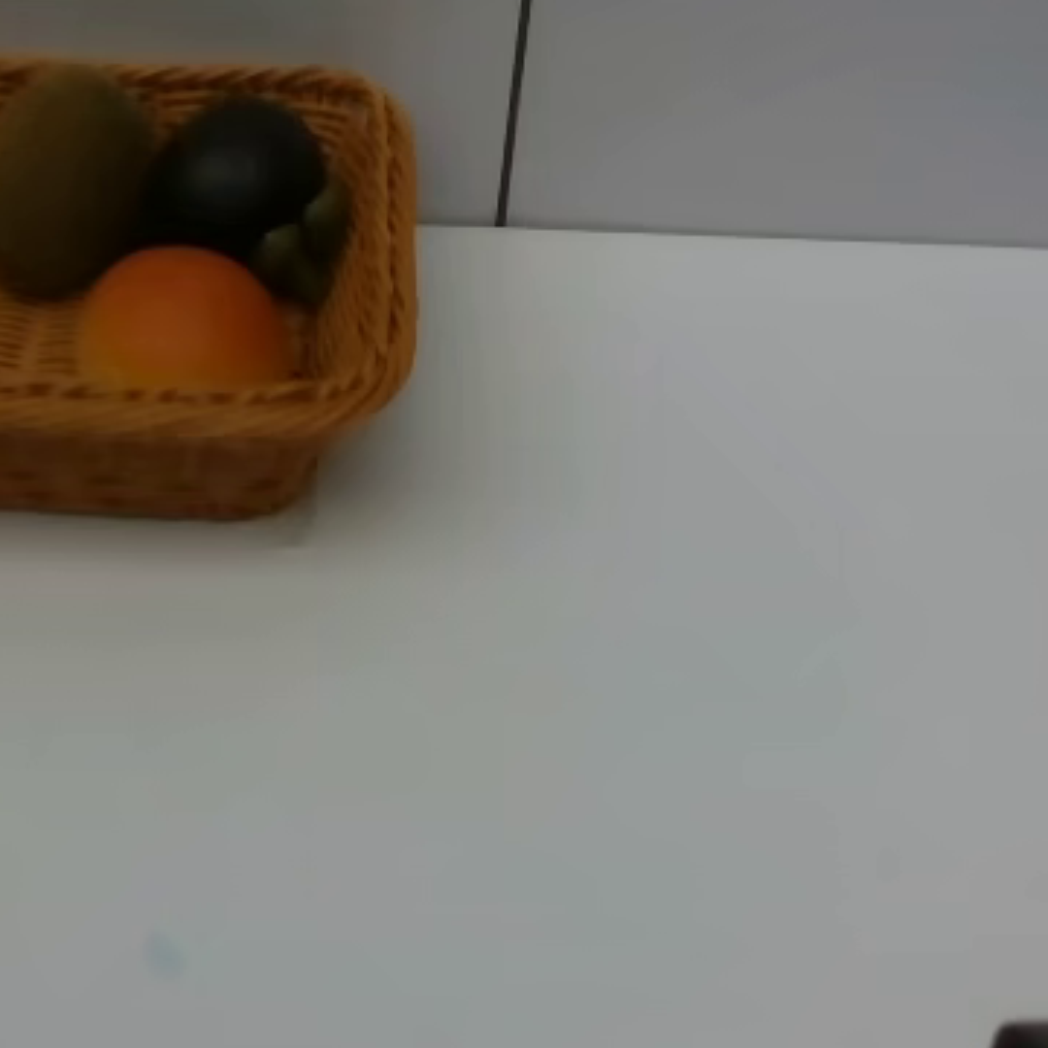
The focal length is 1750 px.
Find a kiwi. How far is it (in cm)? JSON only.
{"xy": [48, 202], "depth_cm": 65.5}
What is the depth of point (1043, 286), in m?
0.714
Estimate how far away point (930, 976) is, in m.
0.484
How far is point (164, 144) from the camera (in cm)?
67.9
